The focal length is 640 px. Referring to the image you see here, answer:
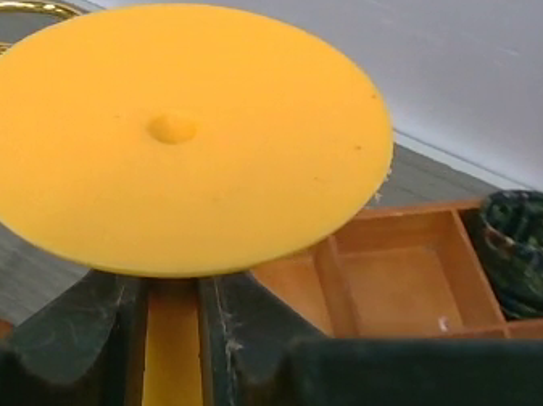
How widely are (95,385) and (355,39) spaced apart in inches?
18.98

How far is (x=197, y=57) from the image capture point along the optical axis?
0.407 feet

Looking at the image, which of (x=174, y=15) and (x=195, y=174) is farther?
(x=174, y=15)

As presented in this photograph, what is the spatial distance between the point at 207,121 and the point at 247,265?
3.1 cm

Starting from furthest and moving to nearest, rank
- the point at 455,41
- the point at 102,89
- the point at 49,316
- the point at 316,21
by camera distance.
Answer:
the point at 316,21 > the point at 455,41 > the point at 102,89 > the point at 49,316

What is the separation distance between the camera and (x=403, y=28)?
48.6 centimetres

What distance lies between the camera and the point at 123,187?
0.098 meters

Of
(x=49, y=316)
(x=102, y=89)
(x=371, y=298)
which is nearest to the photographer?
(x=49, y=316)

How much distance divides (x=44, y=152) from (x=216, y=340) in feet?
0.141

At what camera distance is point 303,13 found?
20.30 inches

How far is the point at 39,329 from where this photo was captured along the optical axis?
8.4 cm

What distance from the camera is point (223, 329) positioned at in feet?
0.288

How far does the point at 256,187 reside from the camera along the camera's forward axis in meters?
0.101

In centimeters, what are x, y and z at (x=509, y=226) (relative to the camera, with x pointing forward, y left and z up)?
(41.6, -14.6, -1.4)

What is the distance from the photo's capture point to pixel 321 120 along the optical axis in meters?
0.113

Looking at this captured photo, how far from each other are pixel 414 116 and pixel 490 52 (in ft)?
0.291

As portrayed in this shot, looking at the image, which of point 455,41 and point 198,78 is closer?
point 198,78

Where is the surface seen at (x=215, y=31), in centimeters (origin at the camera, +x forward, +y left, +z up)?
(13.0, 1.2, 3.6)

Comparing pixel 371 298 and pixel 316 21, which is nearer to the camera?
pixel 371 298

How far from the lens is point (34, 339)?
7.9 cm

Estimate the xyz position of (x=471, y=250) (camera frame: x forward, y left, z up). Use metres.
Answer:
(0.416, -0.123, -0.029)
